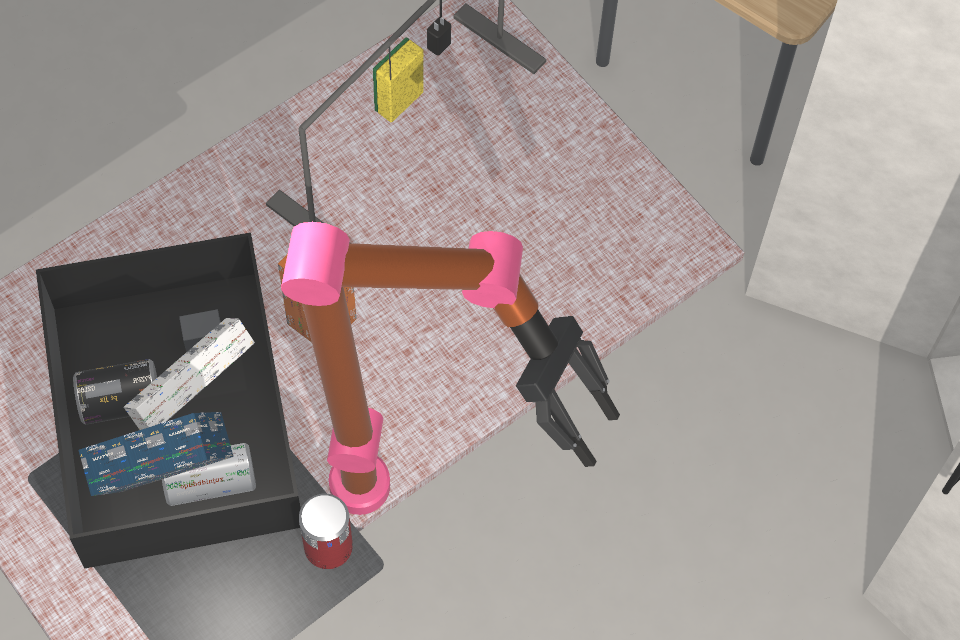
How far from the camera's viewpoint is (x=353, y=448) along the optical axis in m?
2.546

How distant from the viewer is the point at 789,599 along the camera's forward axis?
358.0 centimetres

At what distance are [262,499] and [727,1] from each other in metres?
1.475

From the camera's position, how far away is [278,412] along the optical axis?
109.63 inches

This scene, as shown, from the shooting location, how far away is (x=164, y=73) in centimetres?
403.9

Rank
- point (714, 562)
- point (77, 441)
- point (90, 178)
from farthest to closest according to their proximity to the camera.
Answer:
point (90, 178)
point (714, 562)
point (77, 441)

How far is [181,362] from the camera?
8.943ft

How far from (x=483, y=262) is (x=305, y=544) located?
0.551 metres

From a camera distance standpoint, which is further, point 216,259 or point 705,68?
point 705,68

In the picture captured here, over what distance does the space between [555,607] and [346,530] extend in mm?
1043

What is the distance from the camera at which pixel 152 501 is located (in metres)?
2.724

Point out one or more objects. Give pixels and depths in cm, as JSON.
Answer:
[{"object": "can", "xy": [326, 531], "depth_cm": 258.4}]

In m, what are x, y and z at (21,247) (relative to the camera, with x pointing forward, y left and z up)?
(3.859, 0.890, 0.141)

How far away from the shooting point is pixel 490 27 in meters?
3.062

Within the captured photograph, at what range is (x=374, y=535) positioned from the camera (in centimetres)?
361.7

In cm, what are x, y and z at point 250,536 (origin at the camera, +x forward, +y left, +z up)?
(270.4, 31.2, -29.5)

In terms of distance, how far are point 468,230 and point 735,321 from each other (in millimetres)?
1042

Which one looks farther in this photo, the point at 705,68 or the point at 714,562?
the point at 705,68
